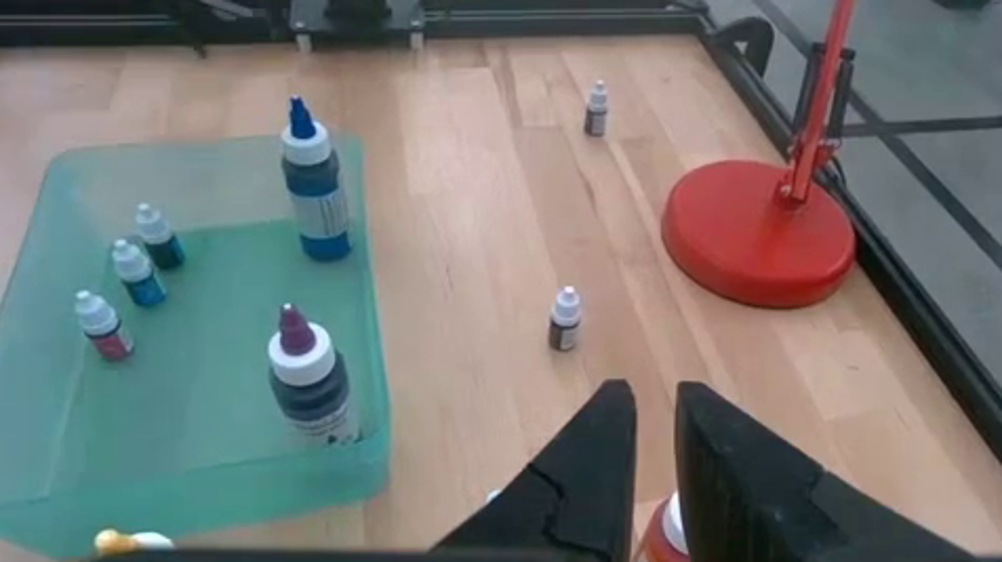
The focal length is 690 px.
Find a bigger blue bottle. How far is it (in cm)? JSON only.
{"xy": [310, 167], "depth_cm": 41.9}
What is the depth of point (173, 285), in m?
0.45
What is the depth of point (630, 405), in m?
0.10
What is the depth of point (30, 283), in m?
0.36
